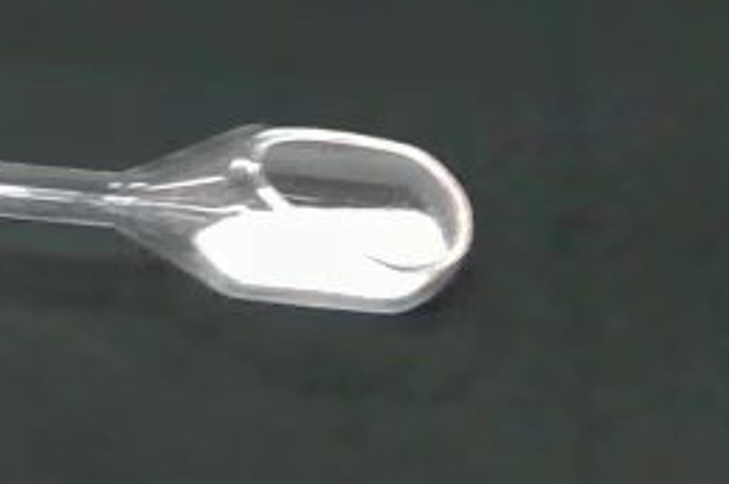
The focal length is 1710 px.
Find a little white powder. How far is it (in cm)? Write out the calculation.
Pixel: (299, 251)
Endpoints: (204, 256), (446, 256)
Apparent size = 446 - 204 = 242 px
True size ≈ 5.1 cm
Distance = focal length · true size / apparent size = 1710 · 5.1 / 242 = 36.0 cm
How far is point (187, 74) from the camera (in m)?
0.40
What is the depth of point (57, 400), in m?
0.35
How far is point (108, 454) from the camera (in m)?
0.34
